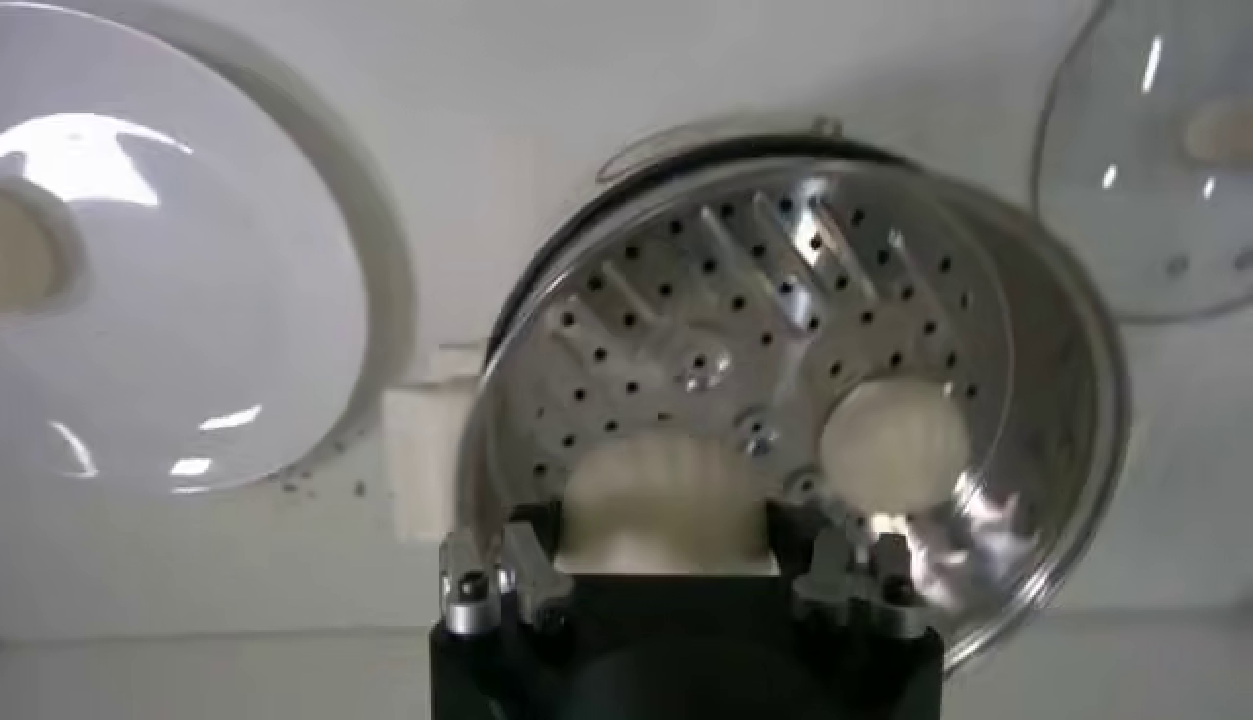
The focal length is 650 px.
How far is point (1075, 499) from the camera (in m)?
0.306
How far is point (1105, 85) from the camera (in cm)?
42.0
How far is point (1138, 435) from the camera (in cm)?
56.3
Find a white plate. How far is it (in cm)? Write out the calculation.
Position in the image: (181, 366)
Endpoints: (55, 248), (351, 248)
Size in pixels = 351 − 55 = 296 px
Real size ≈ 19.2 cm
Distance = focal length × real size / size in pixels = 650 × 19.2 / 296 = 42.2 cm
